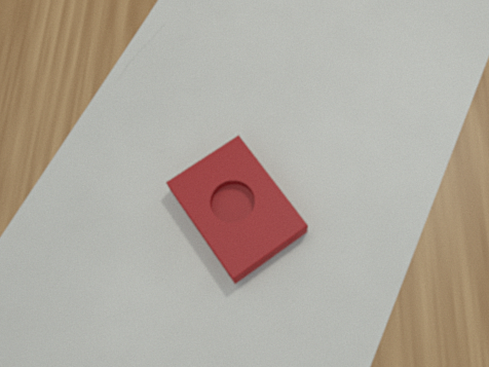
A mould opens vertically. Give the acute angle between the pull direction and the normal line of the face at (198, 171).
0 deg.
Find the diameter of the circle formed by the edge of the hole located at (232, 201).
2.5 centimetres.
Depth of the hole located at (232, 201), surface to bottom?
0.7 centimetres.
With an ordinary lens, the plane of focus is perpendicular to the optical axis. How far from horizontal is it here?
20 deg.
